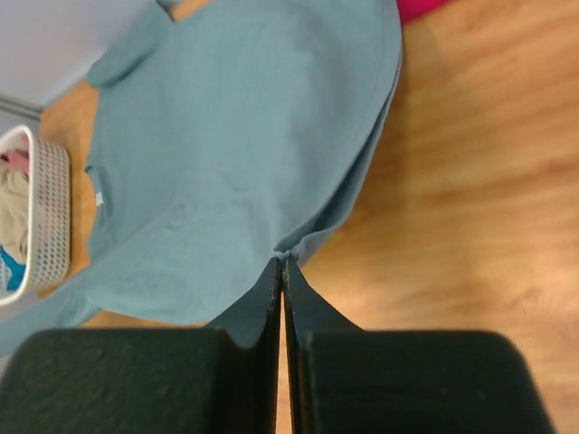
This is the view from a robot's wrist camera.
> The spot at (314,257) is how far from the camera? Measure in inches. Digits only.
16.5
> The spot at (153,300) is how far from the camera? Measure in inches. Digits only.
19.8
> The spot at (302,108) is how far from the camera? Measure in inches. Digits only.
15.7
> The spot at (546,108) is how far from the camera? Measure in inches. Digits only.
12.1
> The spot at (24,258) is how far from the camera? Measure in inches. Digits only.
27.7
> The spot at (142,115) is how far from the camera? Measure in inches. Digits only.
24.6
